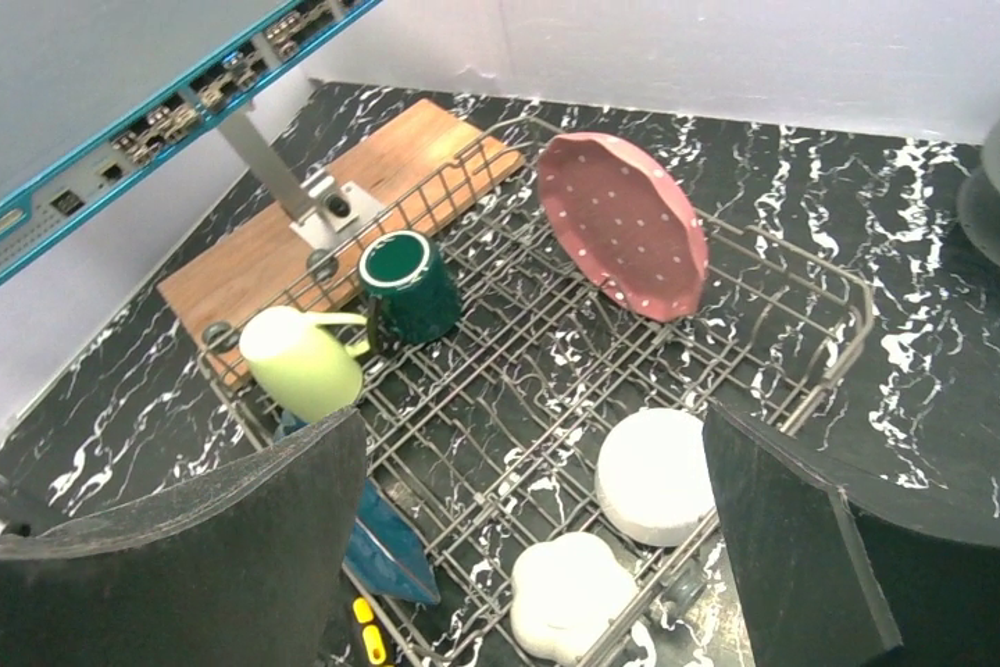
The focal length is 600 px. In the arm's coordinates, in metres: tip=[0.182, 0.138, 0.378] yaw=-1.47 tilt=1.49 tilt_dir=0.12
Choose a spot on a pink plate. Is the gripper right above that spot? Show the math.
Pink plate: at (627, 225)
Where the gripper would land: (614, 619)
Gap right in the image ≈ 0.037 m
Gap up in the image ≈ 0.320 m
Image right, in the arm's axes = (cos(yaw), sin(yaw)) = (cos(-1.47), sin(-1.47)) = (0.101, -0.995)
Image up, in the arm's axes = (-sin(yaw), cos(yaw)) = (0.995, 0.101)
Move = gap right × image right + gap up × image up = 0.037 × (0.101, -0.995) + 0.320 × (0.995, 0.101) = (0.322, -0.004) m
New position = tip + move = (0.182, 0.138) + (0.322, -0.004) = (0.504, 0.134) m
Distance to move = √(0.322² + (-0.004)²) = 0.322 m
Lined up (within 0.02 m)? 0.322 ≥ 0.02, so no
